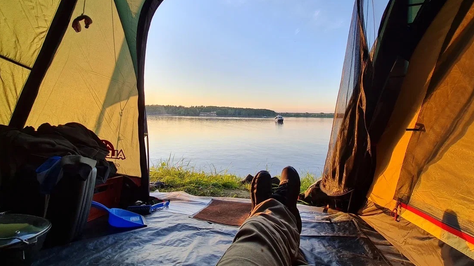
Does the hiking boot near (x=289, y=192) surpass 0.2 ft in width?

yes

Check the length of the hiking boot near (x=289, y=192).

1.0 ft

